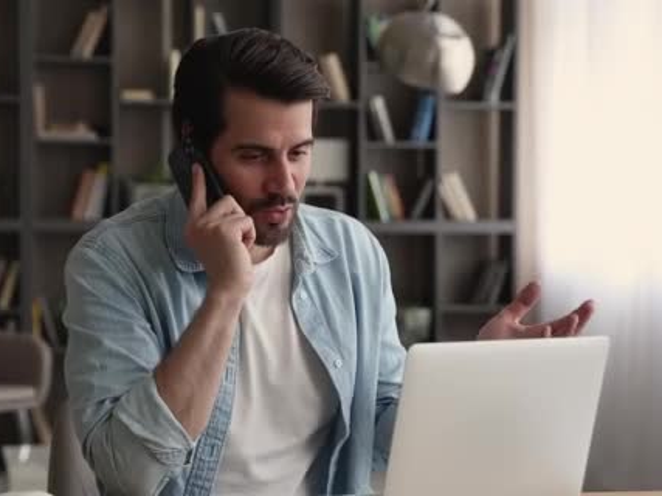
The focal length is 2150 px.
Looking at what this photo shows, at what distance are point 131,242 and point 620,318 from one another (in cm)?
556

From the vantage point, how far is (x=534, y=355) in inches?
97.8

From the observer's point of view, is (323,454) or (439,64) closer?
(323,454)

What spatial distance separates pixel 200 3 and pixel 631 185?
2343 mm

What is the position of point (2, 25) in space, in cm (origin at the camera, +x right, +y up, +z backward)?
(-143, 97, -934)

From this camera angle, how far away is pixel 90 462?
2.93m

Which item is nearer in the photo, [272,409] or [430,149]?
[272,409]

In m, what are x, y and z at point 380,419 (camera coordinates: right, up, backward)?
(0.08, -0.27, -3.40)

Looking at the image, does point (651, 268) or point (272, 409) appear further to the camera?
point (651, 268)

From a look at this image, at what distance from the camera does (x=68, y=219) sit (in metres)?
9.29

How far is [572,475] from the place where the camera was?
265 cm

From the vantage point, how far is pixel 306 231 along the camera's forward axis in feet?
11.1

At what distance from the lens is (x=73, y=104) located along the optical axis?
9.42m

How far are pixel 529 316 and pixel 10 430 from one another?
236 cm

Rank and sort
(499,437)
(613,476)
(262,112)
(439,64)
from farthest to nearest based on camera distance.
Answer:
(613,476)
(439,64)
(262,112)
(499,437)

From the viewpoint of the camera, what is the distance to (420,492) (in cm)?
247

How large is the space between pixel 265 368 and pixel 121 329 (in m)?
0.35

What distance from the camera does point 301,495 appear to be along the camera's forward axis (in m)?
3.22

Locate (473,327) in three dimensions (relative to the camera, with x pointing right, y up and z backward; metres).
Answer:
(0.67, -0.37, -10.08)

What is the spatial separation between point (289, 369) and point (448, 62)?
150 inches

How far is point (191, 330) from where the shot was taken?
9.40ft

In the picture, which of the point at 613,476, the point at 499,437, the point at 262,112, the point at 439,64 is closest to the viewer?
the point at 499,437

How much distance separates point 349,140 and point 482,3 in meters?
0.95
